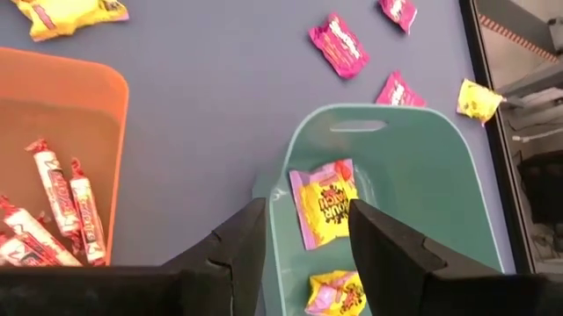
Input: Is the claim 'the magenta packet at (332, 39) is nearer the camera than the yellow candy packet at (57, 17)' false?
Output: Yes.
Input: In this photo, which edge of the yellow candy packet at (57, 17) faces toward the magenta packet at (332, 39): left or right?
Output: Right.
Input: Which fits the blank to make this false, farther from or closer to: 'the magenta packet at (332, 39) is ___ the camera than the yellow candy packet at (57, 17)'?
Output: Closer to.
